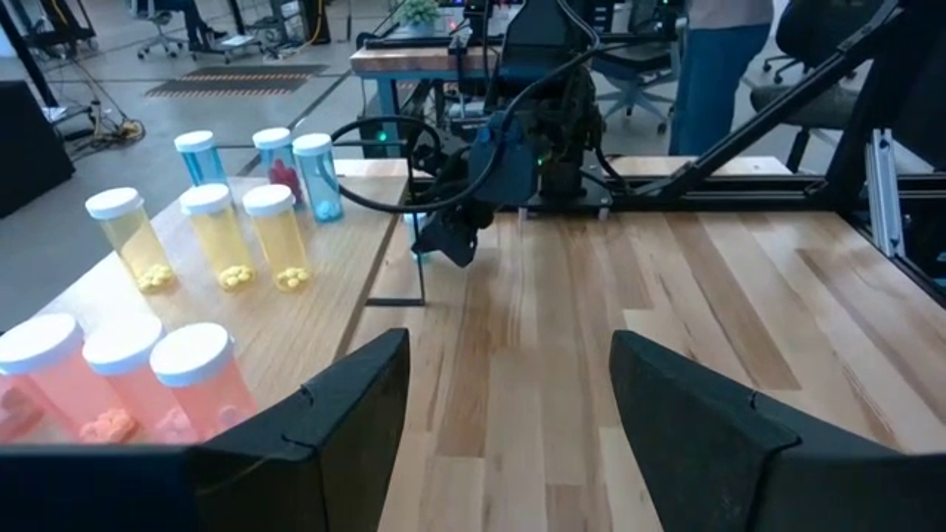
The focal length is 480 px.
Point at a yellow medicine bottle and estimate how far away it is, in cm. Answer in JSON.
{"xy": [204, 201], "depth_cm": 27.2}
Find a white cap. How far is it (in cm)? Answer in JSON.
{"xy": [45, 339], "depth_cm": 18.0}
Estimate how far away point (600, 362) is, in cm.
43.1
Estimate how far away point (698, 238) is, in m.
0.589
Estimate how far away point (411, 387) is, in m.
0.415
